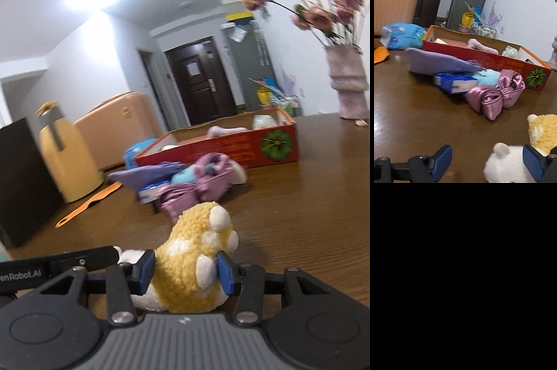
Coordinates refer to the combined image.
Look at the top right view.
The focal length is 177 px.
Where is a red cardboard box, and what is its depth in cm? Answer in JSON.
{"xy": [488, 58], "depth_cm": 38.9}
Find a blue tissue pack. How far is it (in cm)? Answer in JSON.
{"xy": [401, 36], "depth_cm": 43.8}
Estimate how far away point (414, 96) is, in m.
0.287
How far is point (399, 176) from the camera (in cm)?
8.7
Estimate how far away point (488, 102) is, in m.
0.282
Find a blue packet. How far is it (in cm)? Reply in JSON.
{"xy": [455, 84], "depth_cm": 28.5}
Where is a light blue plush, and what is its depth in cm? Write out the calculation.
Location: (488, 77)
Edges: (471, 76), (498, 78)
Span in pixels = √((498 − 471)² + (78 − 76)²) = 27 px
Physical span ≈ 5.3 cm
Distance from the camera = focal length × physical span / span in pixels = 177 × 5.3 / 27 = 34.7 cm
